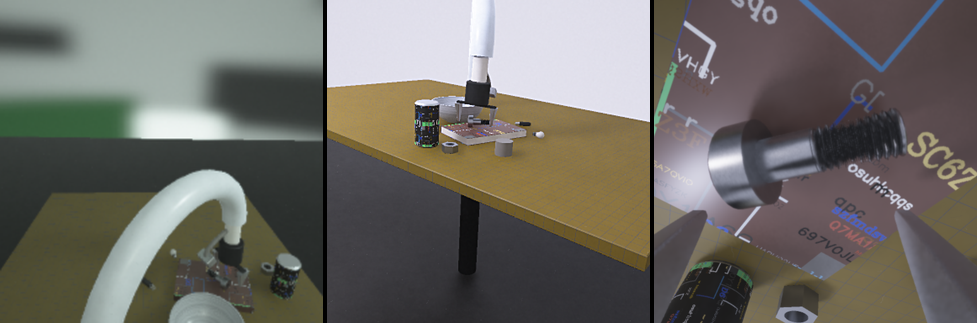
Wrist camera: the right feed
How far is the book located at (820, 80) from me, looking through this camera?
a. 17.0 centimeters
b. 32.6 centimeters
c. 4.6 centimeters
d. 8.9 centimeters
d
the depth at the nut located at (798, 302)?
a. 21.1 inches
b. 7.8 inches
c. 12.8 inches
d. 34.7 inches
b
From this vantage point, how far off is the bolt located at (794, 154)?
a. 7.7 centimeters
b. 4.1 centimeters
a
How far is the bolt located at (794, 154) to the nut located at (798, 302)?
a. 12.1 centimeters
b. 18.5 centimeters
b
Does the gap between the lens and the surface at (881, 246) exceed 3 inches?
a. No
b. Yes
b
